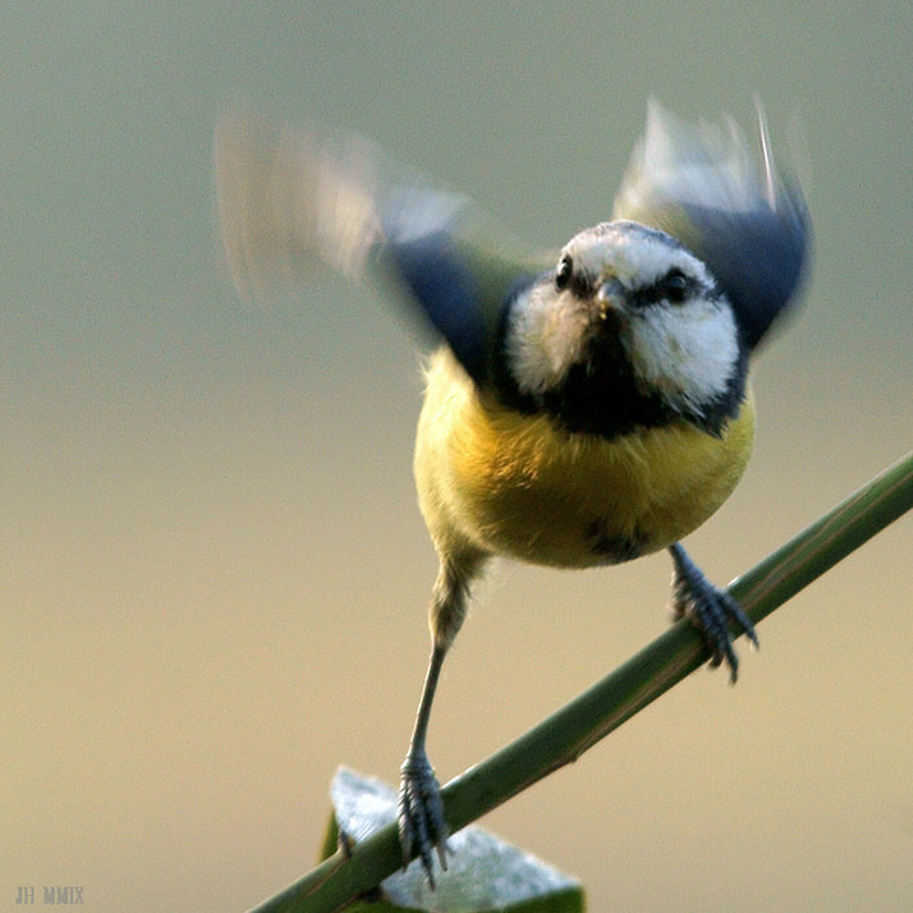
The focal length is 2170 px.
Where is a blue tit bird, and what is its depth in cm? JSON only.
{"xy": [545, 352], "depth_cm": 24.9}
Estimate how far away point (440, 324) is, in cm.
25.0
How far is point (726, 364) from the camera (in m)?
0.255
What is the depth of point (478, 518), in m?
0.264
